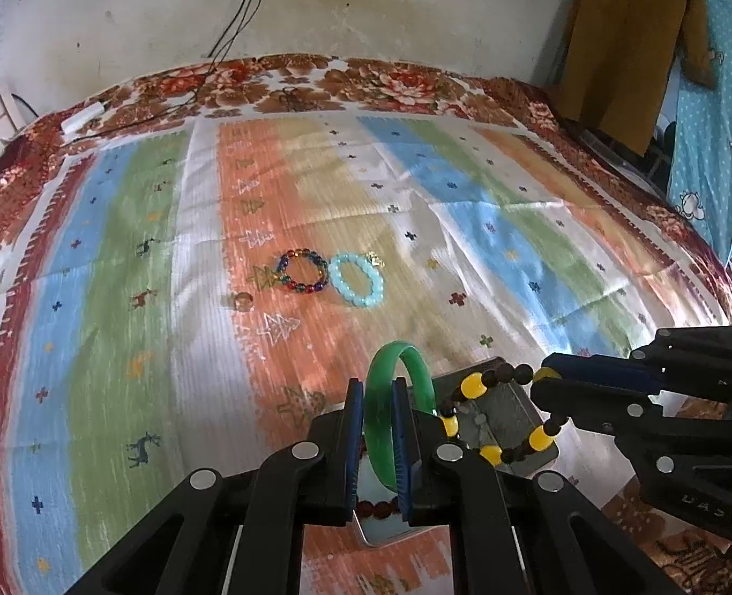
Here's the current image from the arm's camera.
the spot at pixel (570, 88) vs the spot at pixel (121, 274) closest ... the spot at pixel (121, 274)
the spot at pixel (512, 111) depth ... 96.0 cm
the spot at pixel (228, 227) camera depth ... 38.7 cm
